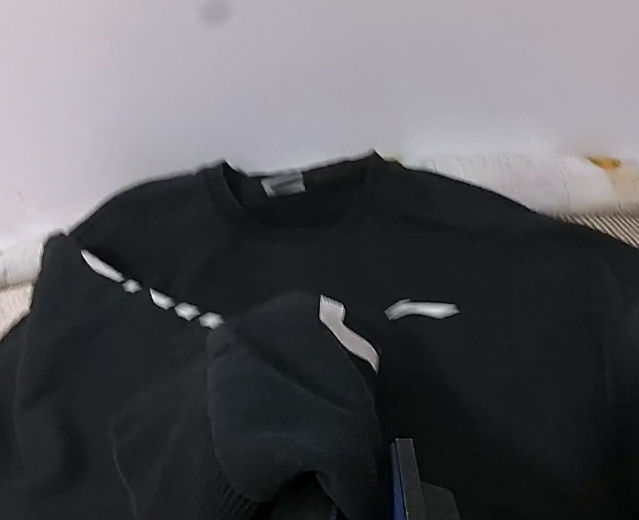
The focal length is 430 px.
Do you think the surface at (596, 261) or the surface at (169, 158) is closer to the camera? Use a full sentence.
Between the surface at (596, 261) and the surface at (169, 158), the lens is nearest to the surface at (596, 261).
Do you think the surface at (206, 217) or the surface at (431, 465) is closer to the camera? Use a full sentence.
Between the surface at (206, 217) and the surface at (431, 465), the lens is nearest to the surface at (431, 465).
Checking: how far is the surface at (524, 45) from my camera right now? Use a full sentence.
The surface at (524, 45) lies at roughly 13.4 in from the camera.
Depth reading at the surface at (311, 221)? Tell me briefly.
The depth of the surface at (311, 221) is 14.3 in.
Tell me how far it is between the surface at (510, 5) and the surface at (524, 45). Use a full sentence.
The estimated distance from the surface at (524, 45) to the surface at (510, 5) is 1.7 in.
